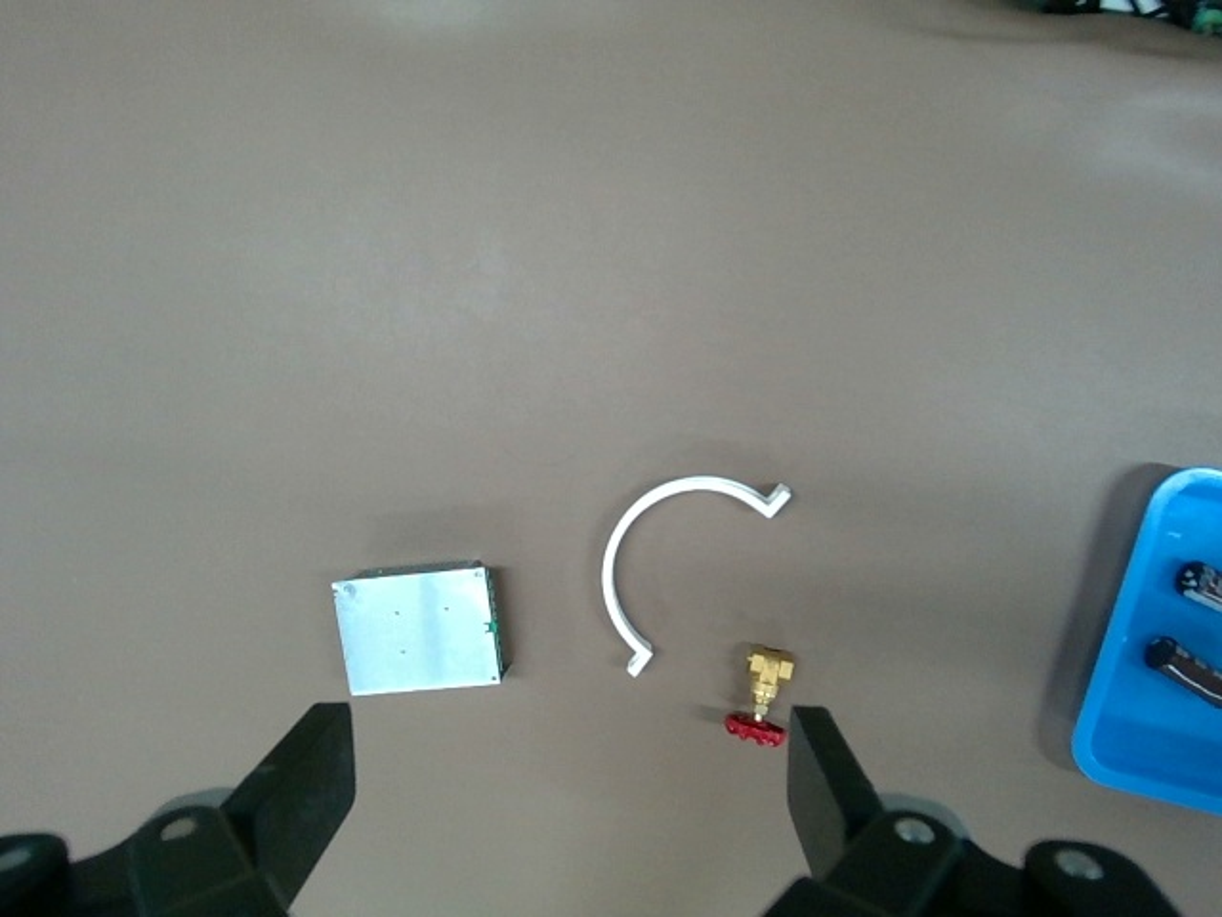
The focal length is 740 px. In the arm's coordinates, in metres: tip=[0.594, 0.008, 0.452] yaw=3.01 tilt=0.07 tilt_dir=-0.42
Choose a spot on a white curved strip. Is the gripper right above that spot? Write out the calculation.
White curved strip: pixel (770, 505)
Where the gripper would land: (641, 505)
Offset right in the picture ≈ 0.104 m
Offset up in the picture ≈ 0.001 m
Picture right, in the arm's axes = (cos(yaw), sin(yaw)) = (cos(3.01), sin(3.01)) = (-0.991, 0.131)
Picture up, in the arm's axes = (-sin(yaw), cos(yaw)) = (-0.131, -0.991)
Move = offset right × picture right + offset up × picture up = 0.104 × (-0.991, 0.131) + 0.001 × (-0.131, -0.991) = (-0.103, 0.013) m
Goal = tip + move = (0.594, 0.008) + (-0.103, 0.013) = (0.491, 0.021) m
Distance to move = √((-0.103)² + 0.013²) = 0.104 m
Lined up (within 0.02 m)? 0.104 ≥ 0.02, so no
